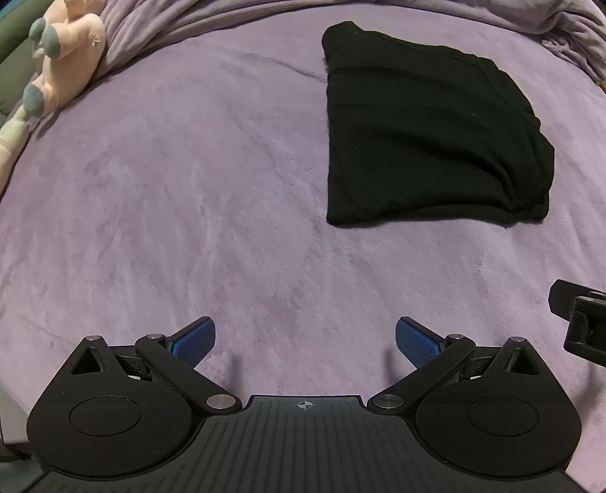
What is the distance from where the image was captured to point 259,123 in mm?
287

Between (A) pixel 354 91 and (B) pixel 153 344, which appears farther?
(A) pixel 354 91

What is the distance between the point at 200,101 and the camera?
0.332 m

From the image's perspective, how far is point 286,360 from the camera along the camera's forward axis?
183mm

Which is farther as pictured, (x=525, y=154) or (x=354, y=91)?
(x=354, y=91)

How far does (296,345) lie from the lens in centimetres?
18.7

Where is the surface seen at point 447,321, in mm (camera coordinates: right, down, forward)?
(103, 51, 179)

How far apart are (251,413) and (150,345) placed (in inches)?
1.94

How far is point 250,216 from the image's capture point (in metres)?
0.235

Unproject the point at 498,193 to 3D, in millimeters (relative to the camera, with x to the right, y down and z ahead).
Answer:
(168, -48, 198)

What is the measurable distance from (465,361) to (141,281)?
249 mm

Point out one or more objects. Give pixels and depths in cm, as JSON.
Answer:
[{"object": "purple blanket", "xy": [212, 197], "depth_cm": 25.2}]

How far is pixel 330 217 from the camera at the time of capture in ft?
0.715

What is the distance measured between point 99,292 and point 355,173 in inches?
10.39

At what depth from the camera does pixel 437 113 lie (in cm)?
23.0

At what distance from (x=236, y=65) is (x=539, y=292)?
47.2 centimetres

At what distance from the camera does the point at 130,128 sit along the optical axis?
343 millimetres

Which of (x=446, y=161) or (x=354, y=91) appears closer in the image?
(x=446, y=161)
